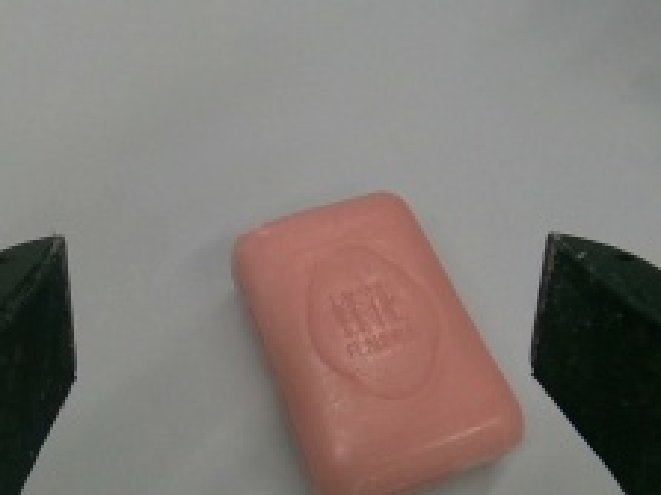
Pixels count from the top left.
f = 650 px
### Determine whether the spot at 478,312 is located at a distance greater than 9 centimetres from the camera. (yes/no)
Yes

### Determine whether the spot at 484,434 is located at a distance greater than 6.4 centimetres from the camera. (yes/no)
Yes

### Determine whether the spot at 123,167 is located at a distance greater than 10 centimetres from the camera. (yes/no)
Yes

